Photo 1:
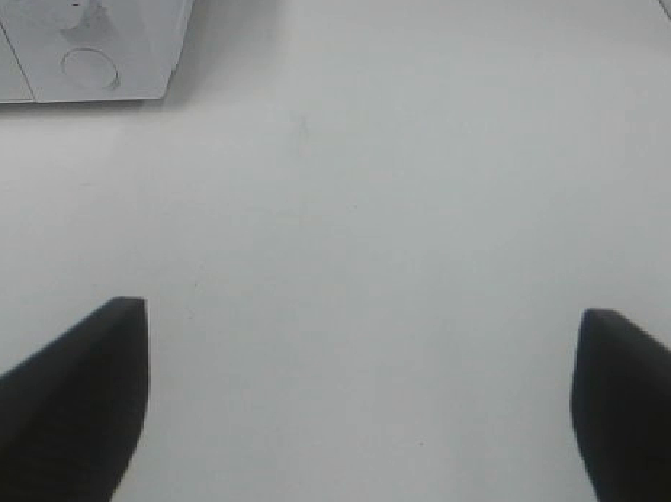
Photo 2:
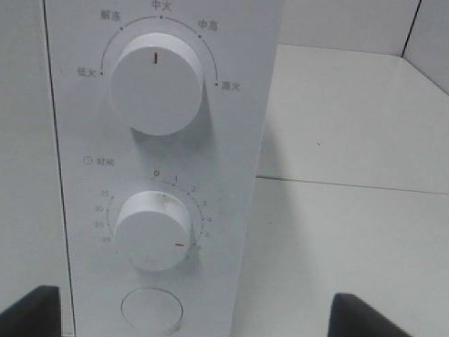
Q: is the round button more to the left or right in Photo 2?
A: left
